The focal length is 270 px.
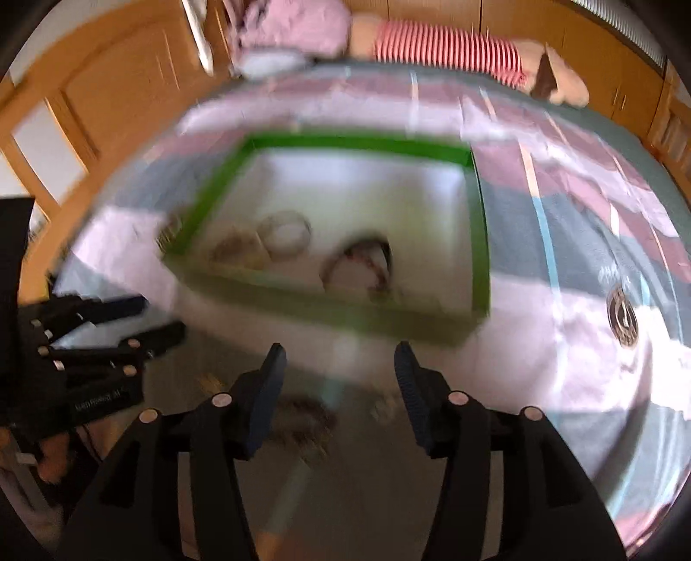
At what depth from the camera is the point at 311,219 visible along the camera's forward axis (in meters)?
0.296

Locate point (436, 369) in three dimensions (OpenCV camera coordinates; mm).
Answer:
(79, 73, 202)

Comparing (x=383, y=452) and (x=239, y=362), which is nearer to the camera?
(x=383, y=452)

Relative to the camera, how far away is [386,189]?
310 millimetres

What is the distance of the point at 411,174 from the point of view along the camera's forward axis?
293 millimetres

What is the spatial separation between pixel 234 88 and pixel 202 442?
37.80 inches

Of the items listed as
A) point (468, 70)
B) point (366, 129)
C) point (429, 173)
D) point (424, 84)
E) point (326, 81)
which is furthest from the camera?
point (468, 70)

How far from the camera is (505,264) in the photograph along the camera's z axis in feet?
0.796

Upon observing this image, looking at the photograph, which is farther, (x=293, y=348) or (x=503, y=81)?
(x=503, y=81)

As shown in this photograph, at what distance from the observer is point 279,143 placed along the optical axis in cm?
29.8

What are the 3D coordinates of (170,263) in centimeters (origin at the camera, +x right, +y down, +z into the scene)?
(-15.0, -1.6, 19.9)

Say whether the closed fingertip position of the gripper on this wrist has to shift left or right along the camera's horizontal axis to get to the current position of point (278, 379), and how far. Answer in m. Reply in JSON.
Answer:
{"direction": "left", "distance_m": 0.026}

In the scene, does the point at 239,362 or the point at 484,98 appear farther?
the point at 484,98

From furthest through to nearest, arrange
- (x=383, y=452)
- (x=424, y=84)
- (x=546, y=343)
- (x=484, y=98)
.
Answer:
(x=424, y=84), (x=484, y=98), (x=546, y=343), (x=383, y=452)

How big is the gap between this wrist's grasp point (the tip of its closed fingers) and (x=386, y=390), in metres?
0.093

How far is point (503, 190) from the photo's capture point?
0.297 metres

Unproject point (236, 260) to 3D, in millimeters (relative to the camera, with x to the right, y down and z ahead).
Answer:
(-108, -22, 261)

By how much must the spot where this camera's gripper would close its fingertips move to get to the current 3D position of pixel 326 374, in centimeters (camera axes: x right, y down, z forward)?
(-1.3, 4.0, 8.1)

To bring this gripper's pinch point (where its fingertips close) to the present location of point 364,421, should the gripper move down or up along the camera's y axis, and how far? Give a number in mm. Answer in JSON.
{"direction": "down", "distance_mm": 73}

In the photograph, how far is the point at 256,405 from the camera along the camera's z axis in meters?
0.074

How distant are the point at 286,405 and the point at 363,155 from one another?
0.902 ft

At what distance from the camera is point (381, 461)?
0.558 ft

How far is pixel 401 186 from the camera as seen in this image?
1.015 feet

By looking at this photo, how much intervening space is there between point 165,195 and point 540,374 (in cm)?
57.4

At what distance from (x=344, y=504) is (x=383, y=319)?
0.153 m

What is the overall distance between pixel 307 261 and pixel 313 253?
1.1 centimetres

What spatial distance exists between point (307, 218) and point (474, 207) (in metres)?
0.180
